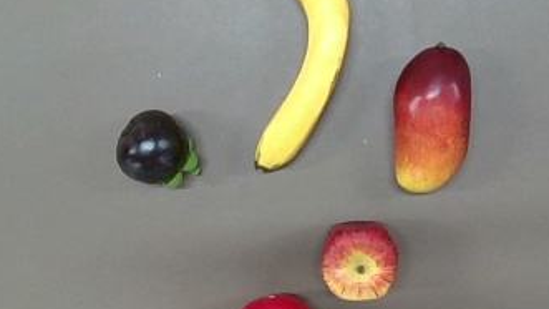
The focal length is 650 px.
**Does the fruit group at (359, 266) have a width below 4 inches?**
yes

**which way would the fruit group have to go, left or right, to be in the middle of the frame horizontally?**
left

